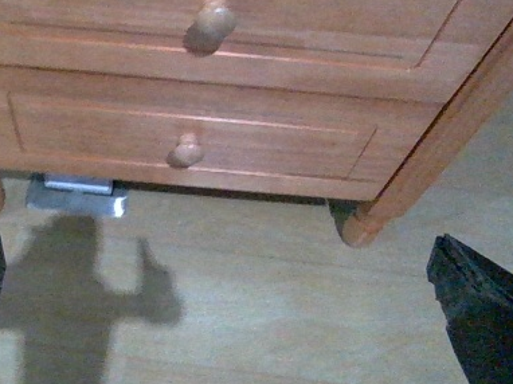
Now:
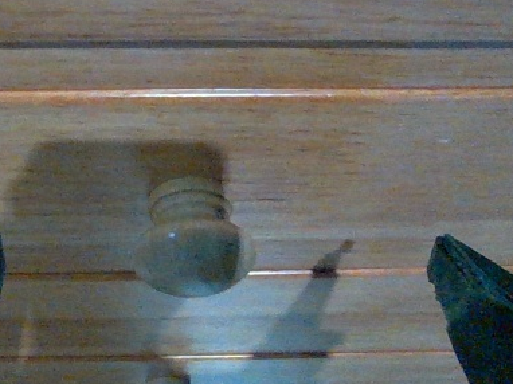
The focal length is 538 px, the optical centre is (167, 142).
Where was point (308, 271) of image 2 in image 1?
[258, 55]
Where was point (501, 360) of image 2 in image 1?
on the gripper
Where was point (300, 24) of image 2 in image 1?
out of view
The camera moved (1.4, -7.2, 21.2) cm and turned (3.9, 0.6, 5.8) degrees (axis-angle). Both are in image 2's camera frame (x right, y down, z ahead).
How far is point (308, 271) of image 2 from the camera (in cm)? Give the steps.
Match in image 1: (258, 55)
Lens distortion: small
Corrected for the turn = (258, 55) rotated by (-3.9, -0.6, -5.8) degrees = (244, 84)
Disparity in y = 84 - 271 = -187 px
Pixels from centre = 84 - 142 = -58 px
Depth = (focal length · move down - pixels from centre · move ahead) / disparity = (538 · (-7.2) - (-58) · 21.2) / (-187) = (-3873.6 - (-1229.6)) / (-187) = -2644 / (-187) = 14.1 cm
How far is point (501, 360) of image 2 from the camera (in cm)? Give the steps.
Match in image 1: it moves with the camera, so can't triangulate
Depth ≈ 8.4 cm
